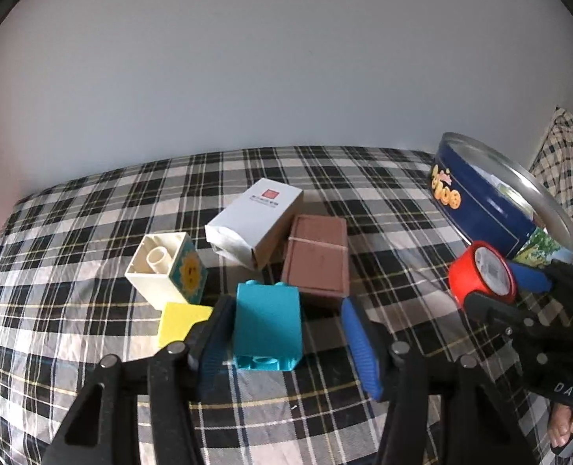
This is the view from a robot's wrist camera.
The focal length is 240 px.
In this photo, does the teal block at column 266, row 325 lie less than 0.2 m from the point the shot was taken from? yes
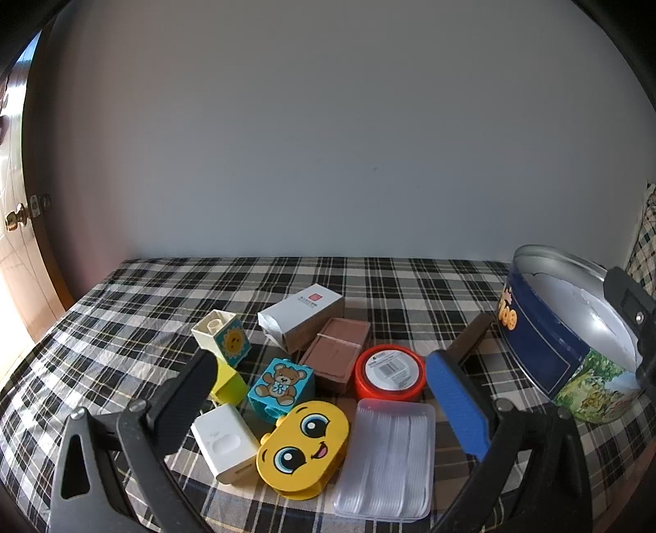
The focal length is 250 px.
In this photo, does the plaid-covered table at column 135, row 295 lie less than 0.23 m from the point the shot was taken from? no
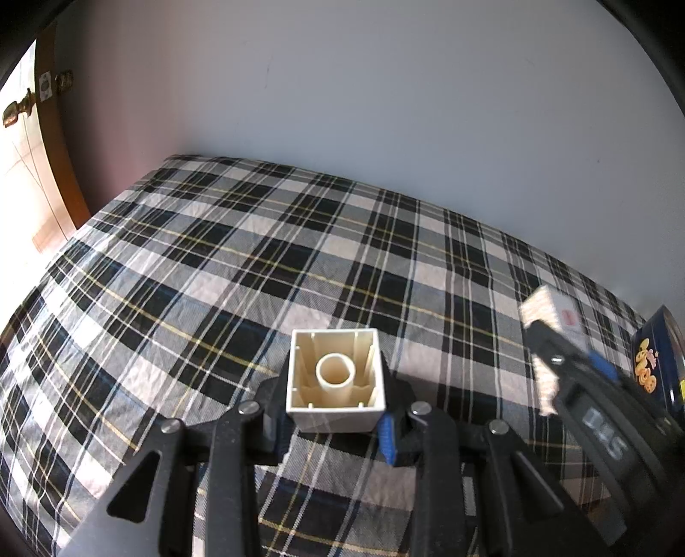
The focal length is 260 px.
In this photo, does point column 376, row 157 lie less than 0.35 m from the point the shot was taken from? yes
